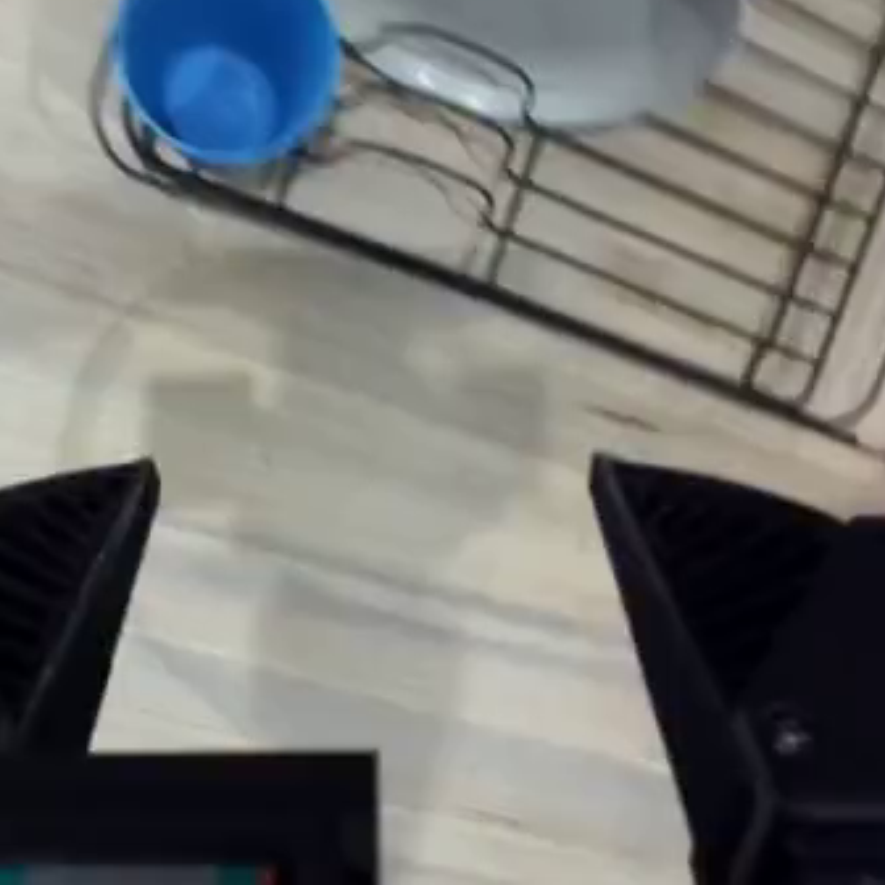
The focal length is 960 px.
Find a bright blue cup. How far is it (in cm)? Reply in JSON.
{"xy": [225, 19], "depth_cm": 39.5}
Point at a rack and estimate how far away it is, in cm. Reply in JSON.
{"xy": [694, 238], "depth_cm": 50.9}
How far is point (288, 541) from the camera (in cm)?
48.1
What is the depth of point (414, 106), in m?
0.471
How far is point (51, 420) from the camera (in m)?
0.451
